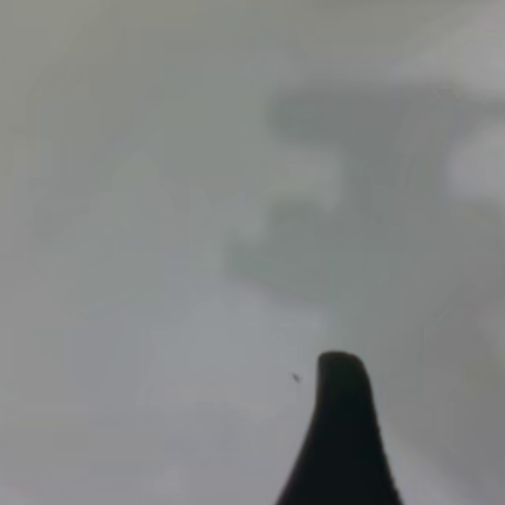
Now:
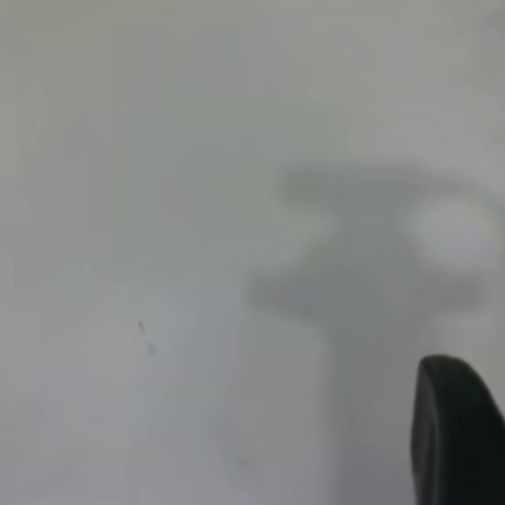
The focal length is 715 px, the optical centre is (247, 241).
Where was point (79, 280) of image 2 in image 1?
[187, 349]
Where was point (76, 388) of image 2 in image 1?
[242, 488]
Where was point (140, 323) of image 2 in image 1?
[291, 375]
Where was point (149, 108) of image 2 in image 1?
[186, 81]
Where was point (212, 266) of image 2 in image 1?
[362, 262]
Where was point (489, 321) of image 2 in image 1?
out of view
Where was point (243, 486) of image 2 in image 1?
out of view
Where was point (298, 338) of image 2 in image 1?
out of view
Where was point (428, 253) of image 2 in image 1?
out of view
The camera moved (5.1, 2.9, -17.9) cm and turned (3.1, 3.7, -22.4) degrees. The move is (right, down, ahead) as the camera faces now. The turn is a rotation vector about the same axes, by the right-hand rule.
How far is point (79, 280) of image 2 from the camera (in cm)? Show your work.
In image 1: (187, 349)
Lens distortion: small
Without the rotation = (187, 349) rotated by (-3.1, -3.7, 22.4) degrees = (96, 348)
Disparity in y = 348 - 280 = 68 px
Pixels from centre = 348 - 241 = 107 px
Depth = (focal length * move down - pixels from centre * move ahead) / disparity = (715 * 2.9 - 107 * (-17.9)) / 68 = (2073.5 - (-1915.3)) / 68 = 3988.8 / 68 = 58.7 cm
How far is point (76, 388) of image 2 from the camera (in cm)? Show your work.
In image 1: (242, 488)
Lens distortion: small
Without the rotation = (242, 488) rotated by (-3.1, -3.7, 22.4) degrees = (92, 503)
Disparity in y = 503 - 388 = 115 px
Pixels from centre = 503 - 241 = 262 px
Depth = (focal length * move down - pixels from centre * move ahead) / disparity = (715 * 2.9 - 262 * (-17.9)) / 115 = (2073.5 - (-4689.8)) / 115 = 6763.3 / 115 = 58.8 cm
